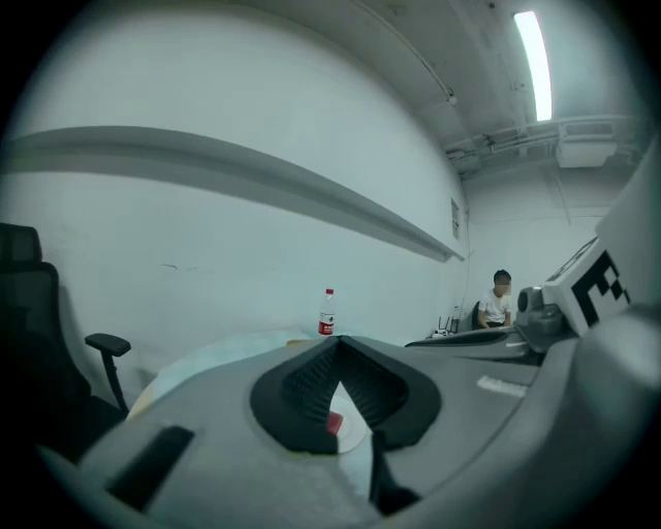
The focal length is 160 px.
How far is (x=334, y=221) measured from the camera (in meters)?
0.924

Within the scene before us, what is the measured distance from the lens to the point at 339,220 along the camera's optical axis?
944mm

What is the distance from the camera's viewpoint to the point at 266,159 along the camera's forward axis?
1.915ft

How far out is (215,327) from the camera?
583 mm

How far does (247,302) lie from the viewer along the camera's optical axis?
26.24 inches

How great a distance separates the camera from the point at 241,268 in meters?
0.655

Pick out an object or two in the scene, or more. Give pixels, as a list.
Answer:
- meat [334, 422]

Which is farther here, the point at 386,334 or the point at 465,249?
the point at 465,249

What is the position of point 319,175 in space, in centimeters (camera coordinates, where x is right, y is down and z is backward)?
(-6.3, -42.5, -69.0)

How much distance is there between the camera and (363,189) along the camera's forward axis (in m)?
0.837

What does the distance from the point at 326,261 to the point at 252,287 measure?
0.423 meters

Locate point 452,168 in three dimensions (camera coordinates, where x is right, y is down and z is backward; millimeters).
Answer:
(1954, -1542, -1938)

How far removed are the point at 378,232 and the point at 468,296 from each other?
84.36 inches

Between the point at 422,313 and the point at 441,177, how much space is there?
1684 mm

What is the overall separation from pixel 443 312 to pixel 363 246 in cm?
186.2

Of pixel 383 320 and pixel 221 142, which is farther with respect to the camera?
pixel 383 320

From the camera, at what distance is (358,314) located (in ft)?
3.373

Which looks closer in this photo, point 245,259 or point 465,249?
point 245,259
